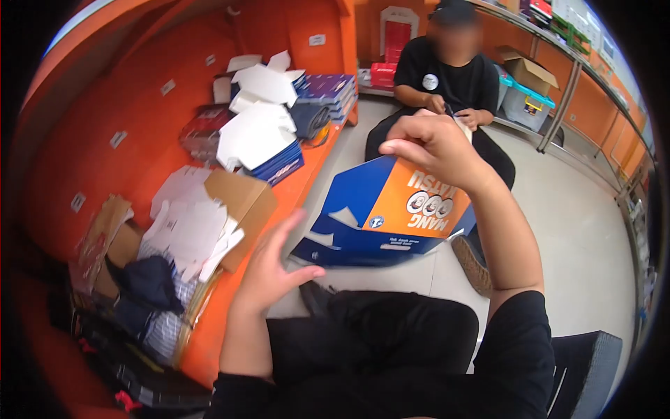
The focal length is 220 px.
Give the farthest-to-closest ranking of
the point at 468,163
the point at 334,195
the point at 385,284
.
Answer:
the point at 385,284, the point at 334,195, the point at 468,163

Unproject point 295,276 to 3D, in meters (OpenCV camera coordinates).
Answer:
(-0.048, 0.071, 0.249)

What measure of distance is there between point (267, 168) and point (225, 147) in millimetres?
171

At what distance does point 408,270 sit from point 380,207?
541mm

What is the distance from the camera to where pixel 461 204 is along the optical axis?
0.292 m

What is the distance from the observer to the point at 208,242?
0.479 m

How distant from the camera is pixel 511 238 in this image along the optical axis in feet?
0.626

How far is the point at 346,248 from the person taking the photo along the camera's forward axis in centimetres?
31.9

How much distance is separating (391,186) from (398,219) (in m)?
0.055

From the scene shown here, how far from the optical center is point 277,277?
0.247 metres

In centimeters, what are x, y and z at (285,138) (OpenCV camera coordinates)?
(-17.4, -27.6, 71.1)

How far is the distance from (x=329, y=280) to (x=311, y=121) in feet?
1.883

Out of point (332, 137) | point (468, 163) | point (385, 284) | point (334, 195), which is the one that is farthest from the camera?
point (332, 137)

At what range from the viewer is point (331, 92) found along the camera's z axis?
0.794m

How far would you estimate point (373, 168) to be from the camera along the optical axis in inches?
8.61

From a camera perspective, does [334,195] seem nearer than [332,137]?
Yes

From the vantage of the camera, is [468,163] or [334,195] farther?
[334,195]

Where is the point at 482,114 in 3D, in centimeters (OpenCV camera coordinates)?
(67.7, -47.2, 73.3)

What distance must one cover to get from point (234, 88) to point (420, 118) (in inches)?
35.00

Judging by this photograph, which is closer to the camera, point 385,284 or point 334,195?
point 334,195

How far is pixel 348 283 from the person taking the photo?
0.707 m

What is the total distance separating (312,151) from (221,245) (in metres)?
0.472

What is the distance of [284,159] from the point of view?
2.213 ft
